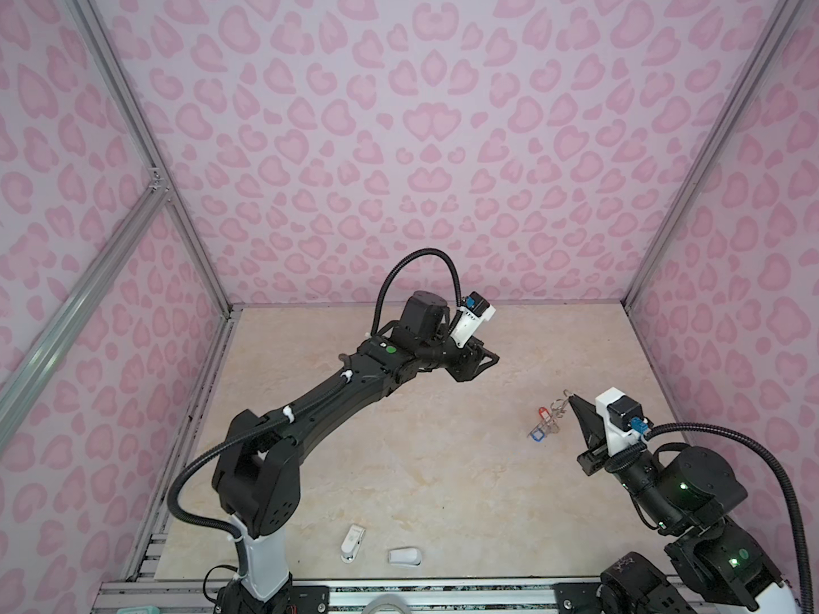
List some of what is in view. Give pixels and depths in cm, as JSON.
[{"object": "white rounded plastic piece", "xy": [403, 556], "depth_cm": 78.6}, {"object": "white clip device", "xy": [351, 545], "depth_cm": 78.5}]
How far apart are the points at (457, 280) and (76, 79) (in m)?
0.735
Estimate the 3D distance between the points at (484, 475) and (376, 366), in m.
0.455
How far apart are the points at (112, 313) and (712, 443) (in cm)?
129.9
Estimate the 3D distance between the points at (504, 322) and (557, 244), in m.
0.248
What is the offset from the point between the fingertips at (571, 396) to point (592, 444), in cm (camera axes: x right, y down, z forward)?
1.3, 6.3, -4.3
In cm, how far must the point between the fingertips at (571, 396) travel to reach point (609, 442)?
11.2
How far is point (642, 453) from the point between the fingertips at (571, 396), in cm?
12.5
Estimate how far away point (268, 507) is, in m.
0.471
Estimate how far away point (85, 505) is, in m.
0.747
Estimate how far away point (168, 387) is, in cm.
100.2
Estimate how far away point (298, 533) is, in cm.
83.6
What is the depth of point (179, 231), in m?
1.028
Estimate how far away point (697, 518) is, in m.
0.481
